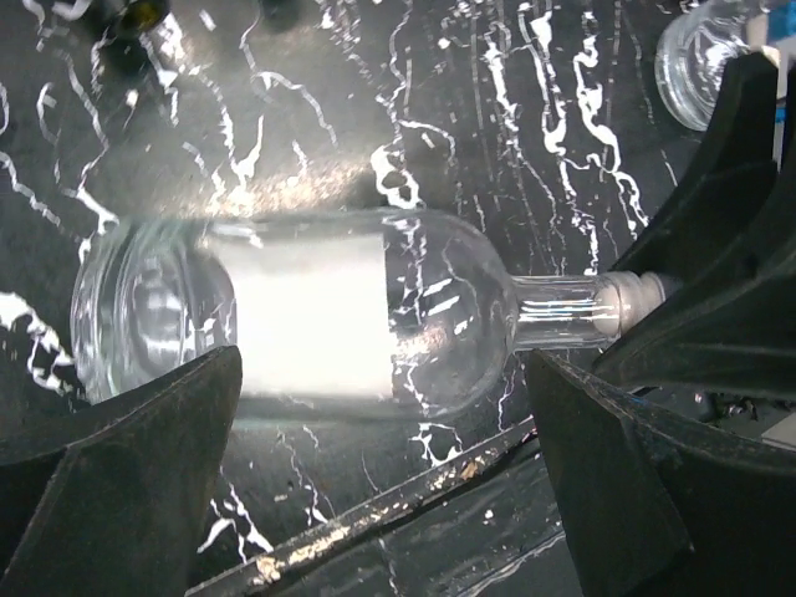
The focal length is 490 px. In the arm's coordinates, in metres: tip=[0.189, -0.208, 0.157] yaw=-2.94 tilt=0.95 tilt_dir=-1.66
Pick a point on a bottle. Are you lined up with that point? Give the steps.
Bottle: at (723, 30)
Spot straight below the gripper: (290, 338)
Gap right in the picture ~ 0.300 m
Gap up in the picture ~ 0.223 m
Picture right, in the arm's axes = (cos(yaw), sin(yaw)) = (cos(-2.94), sin(-2.94)) = (-0.980, -0.200)
Picture up, in the arm's axes = (-sin(yaw), cos(yaw)) = (0.200, -0.980)
Move = gap right * picture right + gap up * picture up = 0.300 * (-0.980, -0.200) + 0.223 * (0.200, -0.980) = (-0.249, -0.279) m
Goal = tip + move = (0.189, -0.208) + (-0.249, -0.279) = (-0.060, -0.487) m
Distance to move = sqrt((-0.249)**2 + (-0.279)**2) = 0.374 m
Lined up (within 0.02 m)? 0.374 >= 0.02, so no
